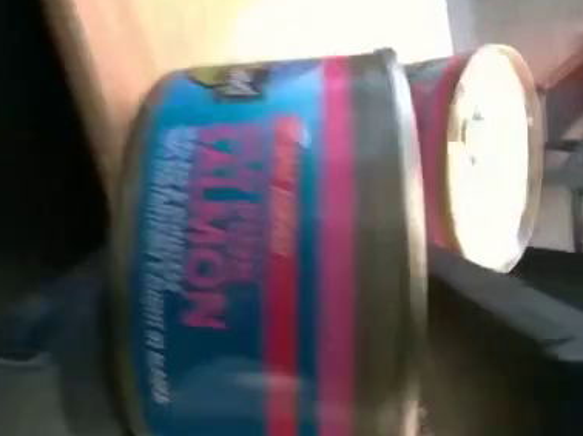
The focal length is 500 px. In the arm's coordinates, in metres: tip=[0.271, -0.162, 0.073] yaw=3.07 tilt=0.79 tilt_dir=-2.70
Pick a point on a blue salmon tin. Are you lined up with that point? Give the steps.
Blue salmon tin: at (275, 245)
Going straight down, the gripper lands at: (91, 217)
Gap right in the picture ≈ -0.025 m (measured parallel to the ground, though from here the point appears right of the landing spot)
Gap up in the picture ≈ 0.006 m (measured parallel to the ground, though from here the point appears below the landing spot)
Picture right, in the arm's axes = (cos(yaw), sin(yaw)) = (cos(3.07), sin(3.07)) = (-0.997, 0.072)
Picture up, in the arm's axes = (-sin(yaw), cos(yaw)) = (-0.072, -0.997)
Move = gap right × picture right + gap up × picture up = -0.025 × (-0.997, 0.072) + 0.006 × (-0.072, -0.997) = (0.024, -0.008) m
Goal = tip + move = (0.271, -0.162) + (0.024, -0.008) = (0.295, -0.170) m
Length of the move = √(0.024² + (-0.008)²) = 0.025 m
Lined up (within 0.02 m)? 0.025 ≥ 0.02, so no
